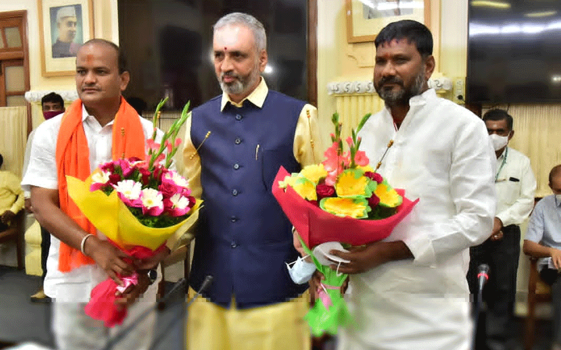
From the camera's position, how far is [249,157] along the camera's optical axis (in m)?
1.69

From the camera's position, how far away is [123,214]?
53.5 inches

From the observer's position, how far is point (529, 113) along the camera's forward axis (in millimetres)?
3801

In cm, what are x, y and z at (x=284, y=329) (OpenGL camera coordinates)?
(1, -30, -100)

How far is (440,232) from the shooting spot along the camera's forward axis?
1.41 metres

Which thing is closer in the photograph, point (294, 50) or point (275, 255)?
point (275, 255)

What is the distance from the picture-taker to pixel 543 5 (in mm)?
3623

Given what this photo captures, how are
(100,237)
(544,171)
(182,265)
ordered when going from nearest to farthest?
(100,237)
(544,171)
(182,265)

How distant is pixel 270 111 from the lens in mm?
1736

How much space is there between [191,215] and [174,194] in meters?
0.09

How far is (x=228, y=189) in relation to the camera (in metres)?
1.69

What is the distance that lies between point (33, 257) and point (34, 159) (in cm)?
363

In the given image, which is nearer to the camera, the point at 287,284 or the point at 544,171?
the point at 287,284

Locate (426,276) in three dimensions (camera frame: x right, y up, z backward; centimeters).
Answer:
(43, -30, -149)

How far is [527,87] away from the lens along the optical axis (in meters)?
3.71

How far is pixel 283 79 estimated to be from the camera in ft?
14.3

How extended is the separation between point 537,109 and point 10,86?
5375 millimetres

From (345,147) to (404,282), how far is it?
43 centimetres

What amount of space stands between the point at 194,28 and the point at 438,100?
364 cm

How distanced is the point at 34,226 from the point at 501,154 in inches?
165

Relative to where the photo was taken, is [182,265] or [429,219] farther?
[182,265]

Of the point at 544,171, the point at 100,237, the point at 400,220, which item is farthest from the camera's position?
the point at 544,171

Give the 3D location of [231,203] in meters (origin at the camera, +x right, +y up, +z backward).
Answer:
(-0.16, -0.10, -1.68)
